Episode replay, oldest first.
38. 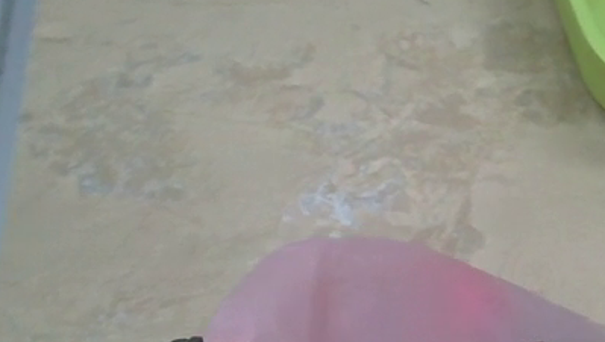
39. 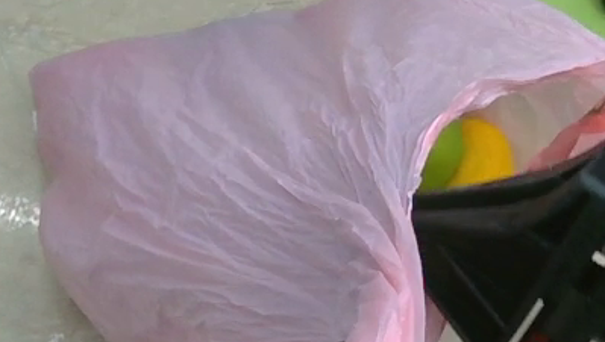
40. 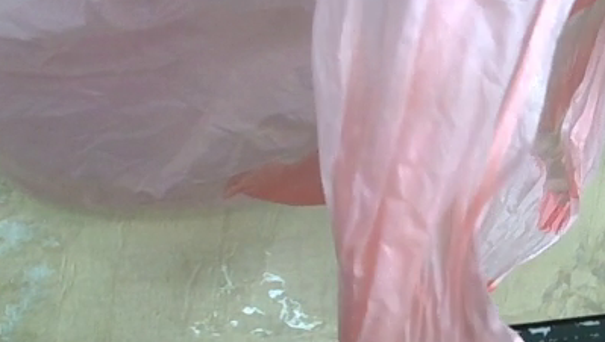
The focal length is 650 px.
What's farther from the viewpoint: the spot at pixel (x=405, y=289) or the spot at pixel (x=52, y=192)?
The spot at pixel (x=52, y=192) sits farther back.

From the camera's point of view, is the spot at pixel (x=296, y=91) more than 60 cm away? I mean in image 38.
No.

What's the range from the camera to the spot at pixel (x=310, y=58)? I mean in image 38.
Roughly 46.7 cm.

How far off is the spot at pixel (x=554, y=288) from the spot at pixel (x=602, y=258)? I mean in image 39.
approx 2.2 cm

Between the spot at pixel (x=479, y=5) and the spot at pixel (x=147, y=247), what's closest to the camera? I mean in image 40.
That's the spot at pixel (x=479, y=5).

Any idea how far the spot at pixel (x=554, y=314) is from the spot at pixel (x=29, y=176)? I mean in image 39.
Roughly 32.0 cm.

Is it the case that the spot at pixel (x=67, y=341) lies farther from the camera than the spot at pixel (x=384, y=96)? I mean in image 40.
Yes.

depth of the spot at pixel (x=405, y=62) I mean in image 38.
About 45.2 cm from the camera.

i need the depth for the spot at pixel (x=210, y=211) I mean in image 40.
It's about 31.8 cm away.

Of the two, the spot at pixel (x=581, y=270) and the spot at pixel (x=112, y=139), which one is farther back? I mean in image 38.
The more distant is the spot at pixel (x=112, y=139).

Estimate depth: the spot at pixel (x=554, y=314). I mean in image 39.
Roughly 21.9 cm from the viewpoint.

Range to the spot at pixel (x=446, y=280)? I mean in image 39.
That's 26.5 cm.

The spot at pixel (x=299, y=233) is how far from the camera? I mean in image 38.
It's about 41.1 cm away.

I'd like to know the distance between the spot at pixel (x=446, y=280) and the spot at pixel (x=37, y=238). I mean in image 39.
Roughly 24.8 cm.

